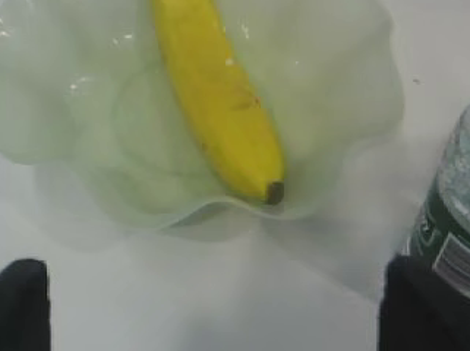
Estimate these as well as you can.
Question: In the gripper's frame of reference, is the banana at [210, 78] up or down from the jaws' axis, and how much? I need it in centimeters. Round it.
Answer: 4 centimeters down.

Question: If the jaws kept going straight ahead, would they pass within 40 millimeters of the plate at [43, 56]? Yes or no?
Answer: No.

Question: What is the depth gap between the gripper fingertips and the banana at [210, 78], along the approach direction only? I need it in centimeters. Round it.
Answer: 26 centimeters.

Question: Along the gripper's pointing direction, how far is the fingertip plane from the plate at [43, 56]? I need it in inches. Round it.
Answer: 11 inches.

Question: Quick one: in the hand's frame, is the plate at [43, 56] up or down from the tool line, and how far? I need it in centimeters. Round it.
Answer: 4 centimeters down.

